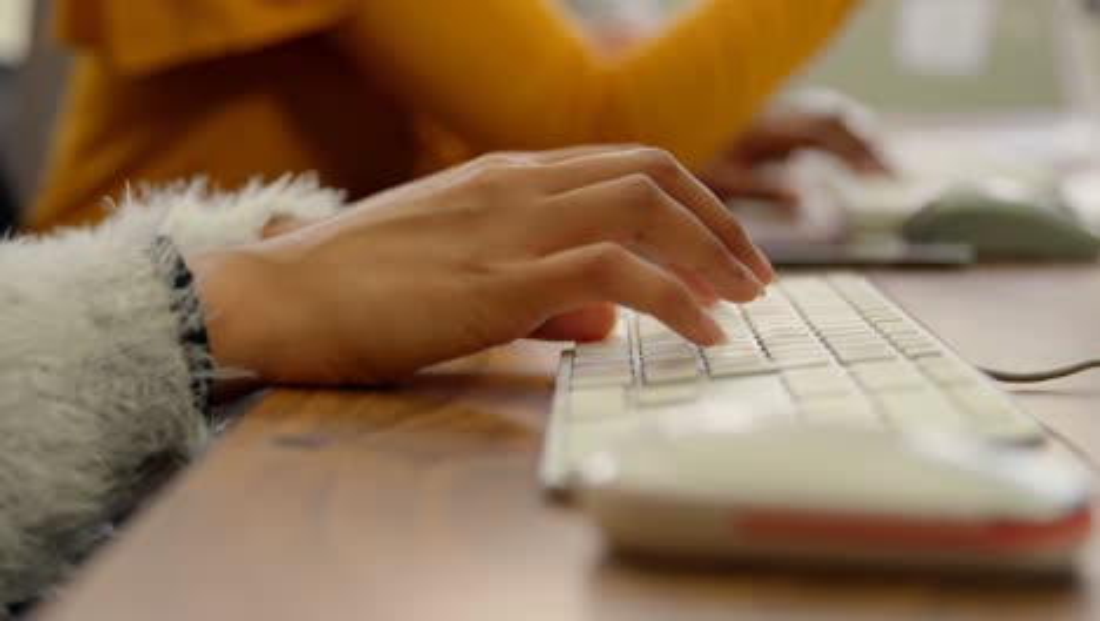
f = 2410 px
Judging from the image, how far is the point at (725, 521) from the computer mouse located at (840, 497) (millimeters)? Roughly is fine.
About 24 millimeters, straight-line.

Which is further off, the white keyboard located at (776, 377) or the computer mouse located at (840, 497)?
The white keyboard, by depth.

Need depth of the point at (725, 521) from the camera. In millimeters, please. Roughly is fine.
Depth: 501 millimeters.

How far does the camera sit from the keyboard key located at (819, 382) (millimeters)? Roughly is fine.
It's roughly 607 millimeters from the lens.

